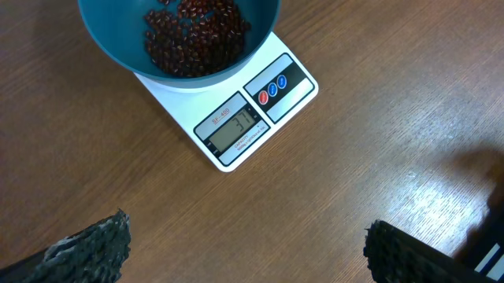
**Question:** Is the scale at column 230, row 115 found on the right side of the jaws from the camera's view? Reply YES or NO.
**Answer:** NO

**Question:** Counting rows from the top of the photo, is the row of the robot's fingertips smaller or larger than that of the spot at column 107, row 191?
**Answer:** larger

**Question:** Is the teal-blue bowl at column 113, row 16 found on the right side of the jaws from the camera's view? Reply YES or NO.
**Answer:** NO

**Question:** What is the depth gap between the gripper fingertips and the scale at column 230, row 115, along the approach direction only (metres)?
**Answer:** 0.199 metres

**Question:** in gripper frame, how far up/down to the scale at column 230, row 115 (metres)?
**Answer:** down by 0.026 metres

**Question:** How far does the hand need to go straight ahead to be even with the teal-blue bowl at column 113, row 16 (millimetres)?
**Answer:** 197 millimetres

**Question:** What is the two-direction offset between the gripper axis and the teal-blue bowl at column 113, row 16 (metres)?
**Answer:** left by 0.132 metres / up by 0.073 metres

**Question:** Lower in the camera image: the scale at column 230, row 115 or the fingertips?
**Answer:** the fingertips

